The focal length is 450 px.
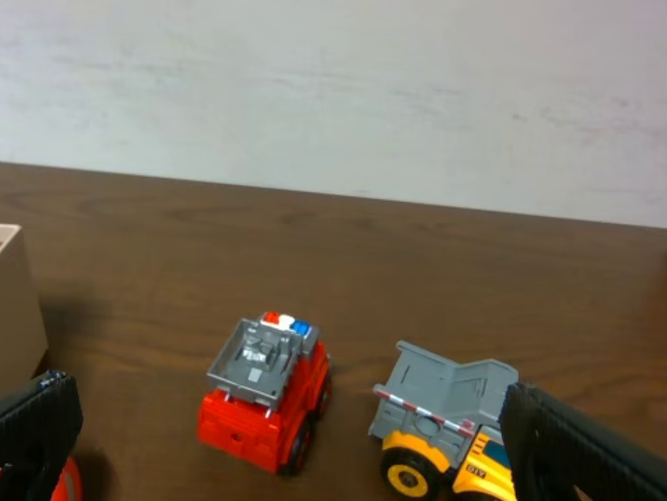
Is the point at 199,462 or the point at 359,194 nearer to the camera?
the point at 199,462

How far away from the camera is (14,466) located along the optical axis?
0.076 m

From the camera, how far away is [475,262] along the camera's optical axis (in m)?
0.521

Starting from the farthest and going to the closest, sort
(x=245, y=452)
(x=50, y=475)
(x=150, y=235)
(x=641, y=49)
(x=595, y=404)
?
(x=641, y=49) → (x=150, y=235) → (x=595, y=404) → (x=245, y=452) → (x=50, y=475)

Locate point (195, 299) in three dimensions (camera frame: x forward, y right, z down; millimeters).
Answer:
(387, -122, 43)

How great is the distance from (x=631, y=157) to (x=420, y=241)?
1.040 ft

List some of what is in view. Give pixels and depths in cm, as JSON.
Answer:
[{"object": "yellow-grey dump truck", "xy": [449, 420], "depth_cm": 23.5}, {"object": "red truck", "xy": [264, 393], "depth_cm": 21.5}]

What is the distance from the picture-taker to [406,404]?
24.4cm

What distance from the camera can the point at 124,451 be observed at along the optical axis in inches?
10.05

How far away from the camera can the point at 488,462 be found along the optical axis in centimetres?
23.4

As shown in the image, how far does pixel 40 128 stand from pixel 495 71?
0.572m

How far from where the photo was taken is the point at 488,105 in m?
0.576

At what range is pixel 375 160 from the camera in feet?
1.971

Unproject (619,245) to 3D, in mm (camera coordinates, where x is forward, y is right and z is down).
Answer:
(614, 363, -6)

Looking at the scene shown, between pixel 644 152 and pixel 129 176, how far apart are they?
67.6 centimetres

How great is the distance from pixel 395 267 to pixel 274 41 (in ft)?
0.962

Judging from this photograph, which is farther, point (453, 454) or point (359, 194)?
point (359, 194)

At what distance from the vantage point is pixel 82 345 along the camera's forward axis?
31.9cm
